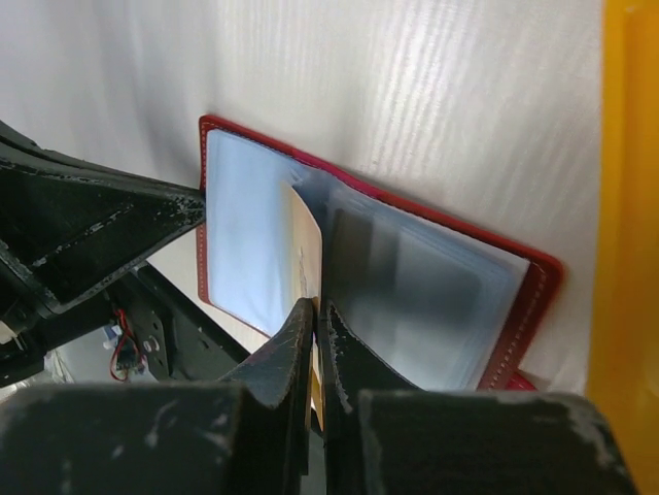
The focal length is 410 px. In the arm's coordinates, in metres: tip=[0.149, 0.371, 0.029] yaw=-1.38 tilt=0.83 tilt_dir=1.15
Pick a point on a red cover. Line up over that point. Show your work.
Red cover: at (539, 289)
Going straight down, the gripper lands at: (346, 289)
Offset right in the image ≈ 0.066 m
Offset up in the image ≈ 0.026 m
Image right, in the arm's axes = (cos(yaw), sin(yaw)) = (cos(-1.38), sin(-1.38)) = (0.190, -0.982)
Image up, in the arm's axes = (-sin(yaw), cos(yaw)) = (0.982, 0.190)
Move = offset right × image right + offset up × image up = 0.066 × (0.190, -0.982) + 0.026 × (0.982, 0.190) = (0.038, -0.060) m
Target = tip + move = (0.149, 0.371) + (0.038, -0.060) = (0.187, 0.311) m
Length of the move = √(0.038² + (-0.060)²) = 0.071 m
Lined up before moving (within 0.02 m)? 0.071 ≥ 0.02, so no
